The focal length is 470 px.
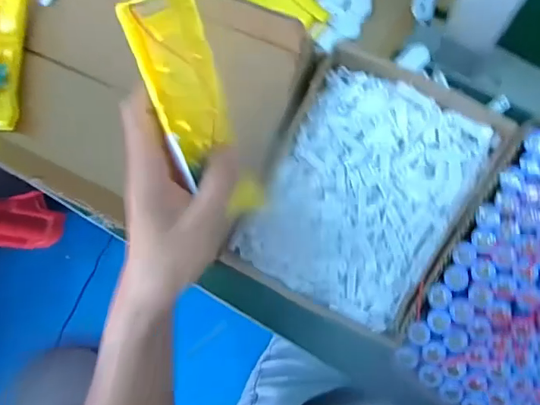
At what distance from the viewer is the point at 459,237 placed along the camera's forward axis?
36.1 centimetres

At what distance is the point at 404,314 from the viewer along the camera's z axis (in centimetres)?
36.8

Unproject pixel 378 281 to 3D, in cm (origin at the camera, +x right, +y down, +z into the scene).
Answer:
(9.3, 6.7, 39.8)

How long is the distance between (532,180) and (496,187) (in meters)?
0.03

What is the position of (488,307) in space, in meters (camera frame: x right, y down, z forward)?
(0.168, 0.081, 0.357)

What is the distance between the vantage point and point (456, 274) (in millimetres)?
363

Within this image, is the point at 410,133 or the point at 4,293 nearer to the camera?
the point at 410,133

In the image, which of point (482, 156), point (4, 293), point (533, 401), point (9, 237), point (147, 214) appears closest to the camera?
point (147, 214)

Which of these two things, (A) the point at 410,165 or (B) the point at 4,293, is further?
(B) the point at 4,293

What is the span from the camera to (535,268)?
35.2 cm

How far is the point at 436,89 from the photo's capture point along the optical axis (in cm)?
39.4

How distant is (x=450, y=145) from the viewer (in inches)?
15.74

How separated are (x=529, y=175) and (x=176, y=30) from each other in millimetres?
279

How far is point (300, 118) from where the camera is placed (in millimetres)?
409

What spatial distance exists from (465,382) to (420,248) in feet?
0.37

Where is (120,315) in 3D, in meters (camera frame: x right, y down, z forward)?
(-0.099, 0.075, 0.316)

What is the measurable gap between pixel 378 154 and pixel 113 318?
0.25 m

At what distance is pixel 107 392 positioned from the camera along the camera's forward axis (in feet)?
1.10

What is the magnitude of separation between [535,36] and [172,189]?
0.64 meters

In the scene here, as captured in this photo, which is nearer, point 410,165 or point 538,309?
point 538,309

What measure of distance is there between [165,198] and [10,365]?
1463mm

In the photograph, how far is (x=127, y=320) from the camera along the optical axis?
31.2cm

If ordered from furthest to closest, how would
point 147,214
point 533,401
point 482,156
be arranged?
point 482,156 > point 533,401 > point 147,214
